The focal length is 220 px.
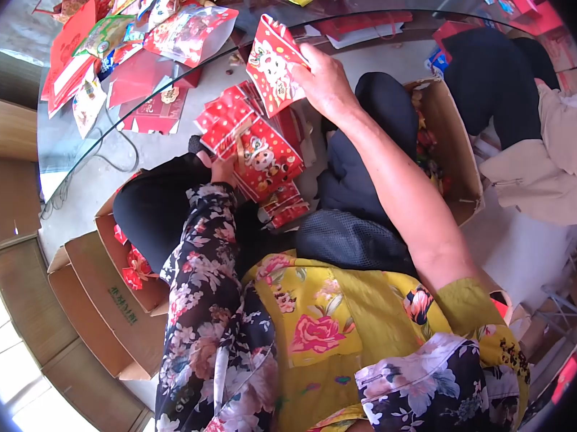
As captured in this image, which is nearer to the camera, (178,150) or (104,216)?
(104,216)

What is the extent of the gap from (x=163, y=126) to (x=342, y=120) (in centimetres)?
80.8

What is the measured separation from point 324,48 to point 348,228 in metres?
0.627

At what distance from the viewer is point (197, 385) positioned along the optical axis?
0.504 feet

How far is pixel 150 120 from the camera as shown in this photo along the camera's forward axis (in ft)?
2.435

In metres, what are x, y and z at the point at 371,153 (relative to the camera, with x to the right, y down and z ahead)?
(0.102, -0.075, 0.249)

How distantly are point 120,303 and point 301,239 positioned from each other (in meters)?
0.666

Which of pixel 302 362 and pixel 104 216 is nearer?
pixel 302 362

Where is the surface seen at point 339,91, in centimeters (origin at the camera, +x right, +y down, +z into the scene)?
(6.2, -14.6, 22.8)

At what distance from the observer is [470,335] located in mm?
144

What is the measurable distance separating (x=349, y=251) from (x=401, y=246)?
0.080 metres

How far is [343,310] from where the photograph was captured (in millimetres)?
240

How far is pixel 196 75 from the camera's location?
0.684m

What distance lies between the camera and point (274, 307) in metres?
0.264

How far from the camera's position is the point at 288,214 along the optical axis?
788mm

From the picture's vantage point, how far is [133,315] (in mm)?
577

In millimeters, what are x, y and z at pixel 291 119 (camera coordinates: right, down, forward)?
(10, -274, 589)

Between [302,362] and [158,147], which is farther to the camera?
[158,147]

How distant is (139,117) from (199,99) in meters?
0.310

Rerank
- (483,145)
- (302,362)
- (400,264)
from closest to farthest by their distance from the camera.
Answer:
(302,362) → (400,264) → (483,145)

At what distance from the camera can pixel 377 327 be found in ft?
0.669

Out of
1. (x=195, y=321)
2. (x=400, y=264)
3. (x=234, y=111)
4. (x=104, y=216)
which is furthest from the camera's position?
(x=104, y=216)

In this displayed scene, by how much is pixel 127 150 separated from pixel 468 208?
4.600 feet
